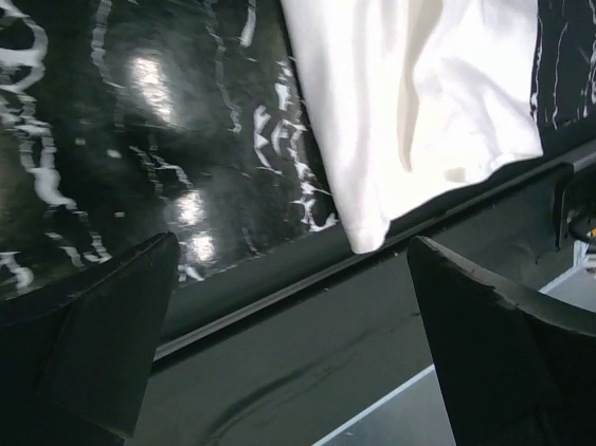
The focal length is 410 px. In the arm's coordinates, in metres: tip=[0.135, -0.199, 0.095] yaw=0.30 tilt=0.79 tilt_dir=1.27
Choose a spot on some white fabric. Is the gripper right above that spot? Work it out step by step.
White fabric: at (413, 31)
Going straight down, the gripper lands at: (213, 197)
Error right in the image ≈ 0.124 m
Error up in the image ≈ 0.094 m
Image right, in the arm's axes = (cos(yaw), sin(yaw)) = (cos(0.30), sin(0.30)) = (0.955, 0.296)
Image up, in the arm's axes = (-sin(yaw), cos(yaw)) = (-0.296, 0.955)
Move = error right · image right + error up · image up = 0.124 · (0.955, 0.296) + 0.094 · (-0.296, 0.955) = (0.091, 0.126) m
Goal = tip + move = (0.135, -0.199) + (0.091, 0.126) = (0.226, -0.073) m
Length of the move = √(0.091² + 0.126²) = 0.155 m
Lined up (within 0.02 m)? 0.155 ≥ 0.02, so no
